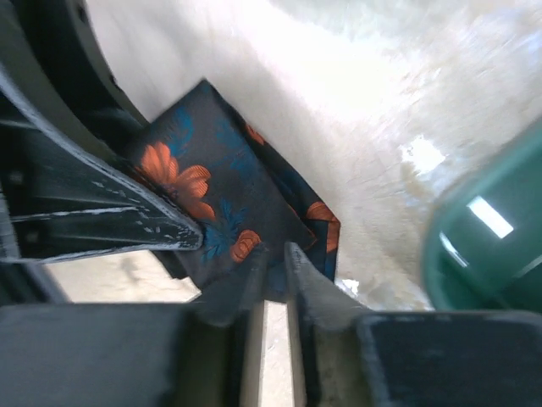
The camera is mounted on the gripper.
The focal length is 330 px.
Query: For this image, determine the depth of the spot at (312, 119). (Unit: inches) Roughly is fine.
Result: 8 inches
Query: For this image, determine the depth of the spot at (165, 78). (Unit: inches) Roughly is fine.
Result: 9 inches
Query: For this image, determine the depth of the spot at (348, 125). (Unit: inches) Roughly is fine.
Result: 8 inches
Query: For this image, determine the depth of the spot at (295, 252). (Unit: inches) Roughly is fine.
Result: 5 inches
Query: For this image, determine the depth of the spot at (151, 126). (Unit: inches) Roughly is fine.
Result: 6 inches
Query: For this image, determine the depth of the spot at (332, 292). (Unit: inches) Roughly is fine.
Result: 4 inches
